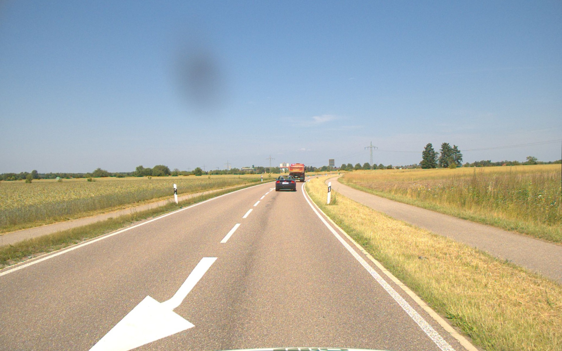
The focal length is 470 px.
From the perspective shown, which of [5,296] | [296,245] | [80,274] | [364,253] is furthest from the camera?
[296,245]

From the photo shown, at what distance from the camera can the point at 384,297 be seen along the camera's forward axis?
604 centimetres

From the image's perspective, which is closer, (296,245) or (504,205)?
(296,245)

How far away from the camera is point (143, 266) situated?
7.68 metres

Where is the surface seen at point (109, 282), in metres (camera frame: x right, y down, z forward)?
(-2.44, 1.45, 6.56)

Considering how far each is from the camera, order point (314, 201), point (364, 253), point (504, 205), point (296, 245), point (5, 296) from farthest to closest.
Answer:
1. point (314, 201)
2. point (504, 205)
3. point (296, 245)
4. point (364, 253)
5. point (5, 296)

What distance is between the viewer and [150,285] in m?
6.36

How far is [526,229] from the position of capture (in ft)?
47.1

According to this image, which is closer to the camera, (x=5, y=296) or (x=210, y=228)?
(x=5, y=296)

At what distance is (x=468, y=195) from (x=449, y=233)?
8.22 m

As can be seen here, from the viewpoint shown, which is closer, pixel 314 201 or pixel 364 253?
pixel 364 253

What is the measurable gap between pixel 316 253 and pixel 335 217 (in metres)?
7.35

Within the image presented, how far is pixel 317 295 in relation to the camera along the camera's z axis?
584 centimetres

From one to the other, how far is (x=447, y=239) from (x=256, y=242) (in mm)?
4988

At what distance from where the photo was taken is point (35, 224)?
20330mm

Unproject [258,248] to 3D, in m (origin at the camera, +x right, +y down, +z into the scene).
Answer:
(-0.57, 1.48, 9.73)

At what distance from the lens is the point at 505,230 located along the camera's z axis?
1508cm

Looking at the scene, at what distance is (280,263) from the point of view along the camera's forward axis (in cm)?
803

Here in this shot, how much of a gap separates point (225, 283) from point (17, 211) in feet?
59.6

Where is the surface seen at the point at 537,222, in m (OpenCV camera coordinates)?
(8.32, 1.57, 15.59)

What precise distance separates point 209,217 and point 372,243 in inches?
298

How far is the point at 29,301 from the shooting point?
5552 millimetres

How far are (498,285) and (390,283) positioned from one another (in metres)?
1.51
